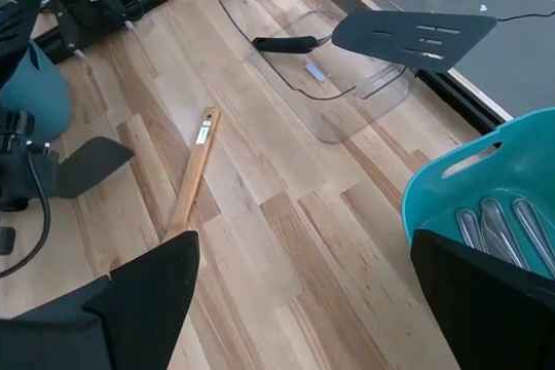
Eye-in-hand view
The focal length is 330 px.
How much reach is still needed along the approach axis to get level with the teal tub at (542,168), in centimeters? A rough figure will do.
Roughly 21 centimeters.
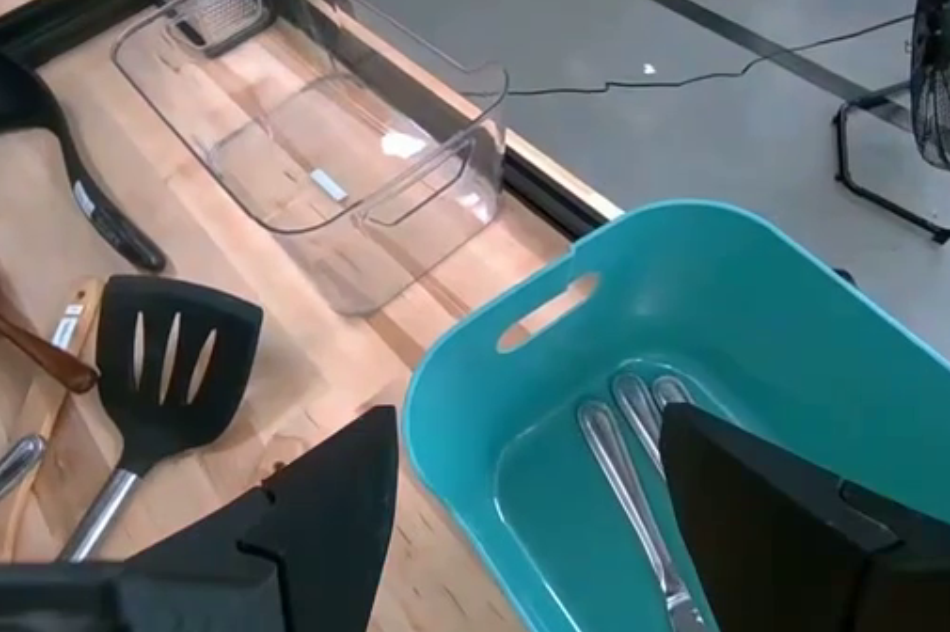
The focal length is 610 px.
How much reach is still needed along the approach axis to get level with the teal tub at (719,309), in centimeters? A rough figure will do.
Roughly 20 centimeters.
